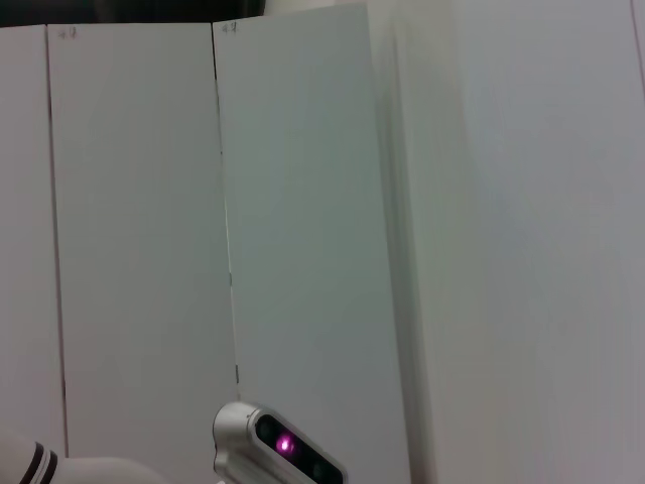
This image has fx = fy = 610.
the point at <405, 131> observed depth (m) = 1.24
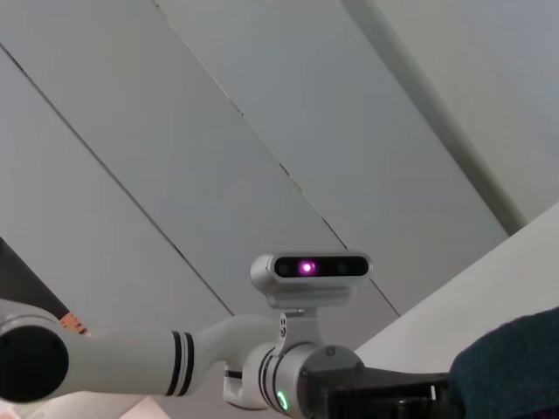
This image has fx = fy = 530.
the point at <499, 303> observed depth (m) = 0.63
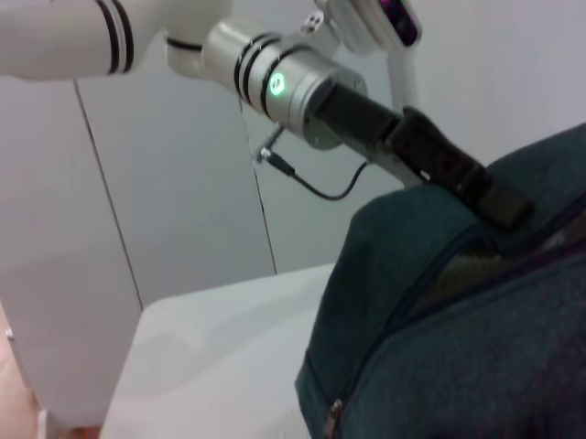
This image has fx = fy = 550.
the point at <102, 294> observed depth (m) = 1.40
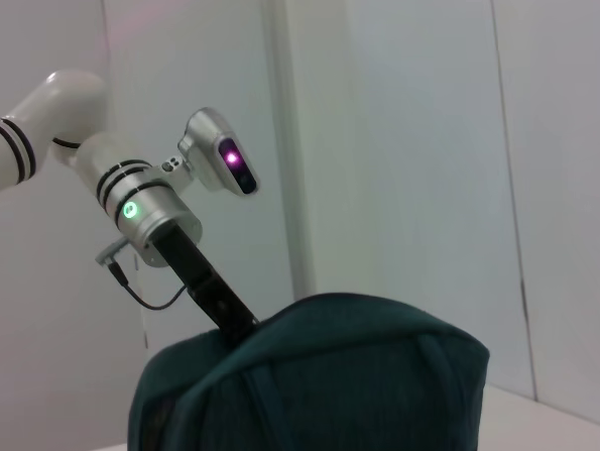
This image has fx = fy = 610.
the point at <287, 111> observed depth (m) = 1.44
